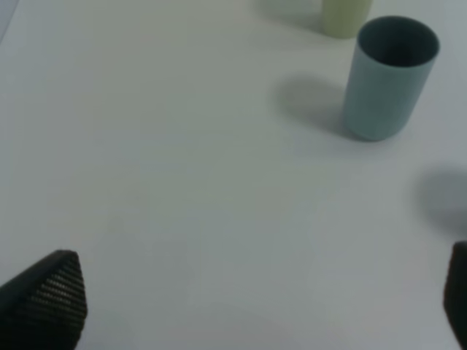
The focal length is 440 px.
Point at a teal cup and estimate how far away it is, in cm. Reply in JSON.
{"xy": [398, 49], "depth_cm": 43.0}
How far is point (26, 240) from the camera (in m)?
0.395
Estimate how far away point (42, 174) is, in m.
0.441
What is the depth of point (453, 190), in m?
0.409
